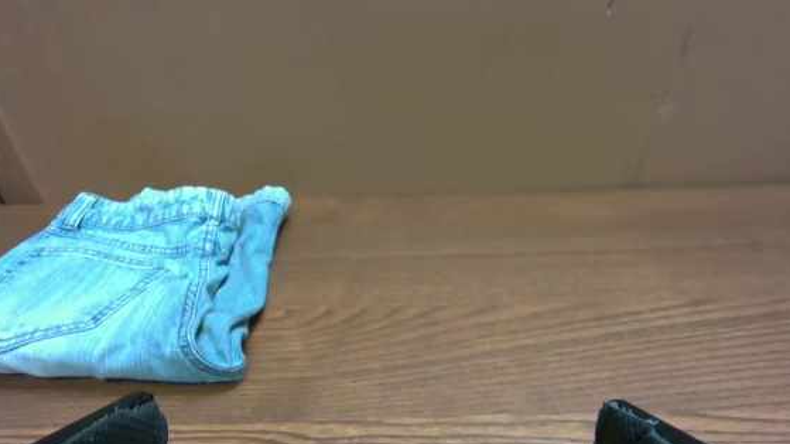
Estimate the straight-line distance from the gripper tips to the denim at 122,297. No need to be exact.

Approximately 335 millimetres.

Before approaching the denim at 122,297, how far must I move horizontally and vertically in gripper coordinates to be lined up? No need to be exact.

Left 205 millimetres / down 116 millimetres.

